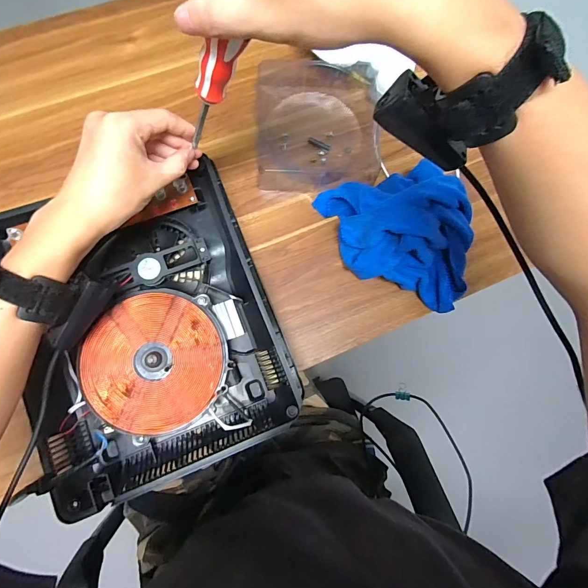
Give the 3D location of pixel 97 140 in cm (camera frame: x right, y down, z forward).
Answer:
(-15.8, -12.3, 27.1)

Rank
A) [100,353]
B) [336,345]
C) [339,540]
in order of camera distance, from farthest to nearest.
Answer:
[336,345]
[100,353]
[339,540]

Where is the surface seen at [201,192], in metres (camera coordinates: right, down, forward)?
(-0.117, -0.128, 0.430)

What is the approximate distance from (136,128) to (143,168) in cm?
3.2

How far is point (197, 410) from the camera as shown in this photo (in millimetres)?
379

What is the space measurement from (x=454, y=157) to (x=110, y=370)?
1.261 feet

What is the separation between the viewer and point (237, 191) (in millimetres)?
470

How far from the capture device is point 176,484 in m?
0.472

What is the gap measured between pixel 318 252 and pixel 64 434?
0.364 meters

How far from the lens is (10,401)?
0.863ft

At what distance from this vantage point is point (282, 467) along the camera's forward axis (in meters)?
0.502

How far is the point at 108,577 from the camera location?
0.530 metres

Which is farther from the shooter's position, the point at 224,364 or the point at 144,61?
the point at 144,61

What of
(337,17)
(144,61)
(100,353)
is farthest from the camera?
(144,61)

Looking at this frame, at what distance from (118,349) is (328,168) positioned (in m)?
0.364

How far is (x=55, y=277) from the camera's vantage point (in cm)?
27.1

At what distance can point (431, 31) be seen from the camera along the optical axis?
0.161 m

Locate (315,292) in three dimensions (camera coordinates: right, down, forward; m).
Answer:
(0.028, -0.002, 0.452)

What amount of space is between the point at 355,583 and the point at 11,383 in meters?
0.288

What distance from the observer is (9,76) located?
458 mm

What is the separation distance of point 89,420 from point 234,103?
452mm

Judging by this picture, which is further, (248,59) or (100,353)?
(248,59)

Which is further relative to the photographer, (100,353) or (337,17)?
(100,353)
